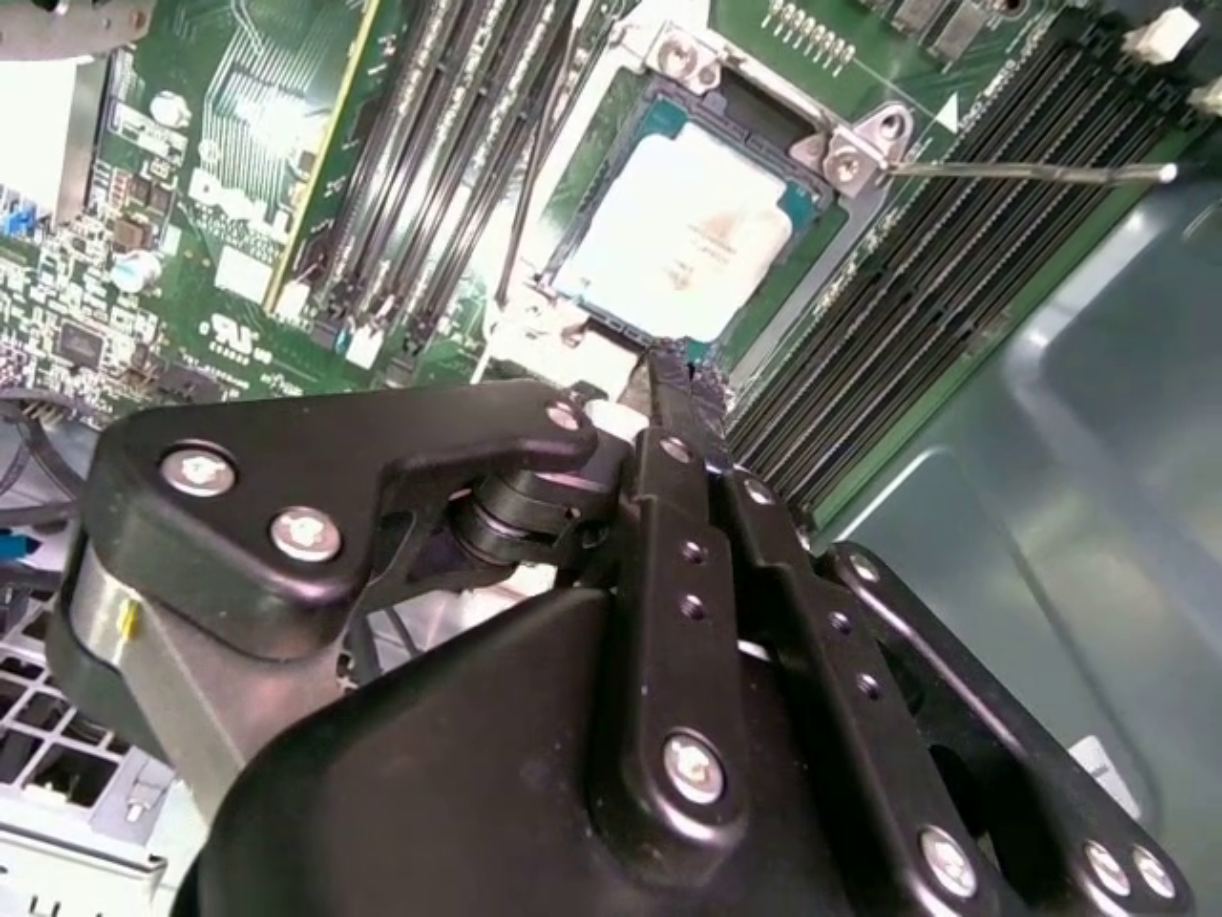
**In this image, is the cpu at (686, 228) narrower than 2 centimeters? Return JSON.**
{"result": false}

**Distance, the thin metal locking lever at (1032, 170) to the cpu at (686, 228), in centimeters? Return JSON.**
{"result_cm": 7.5}

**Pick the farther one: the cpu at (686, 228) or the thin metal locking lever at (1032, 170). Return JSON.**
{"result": "cpu"}

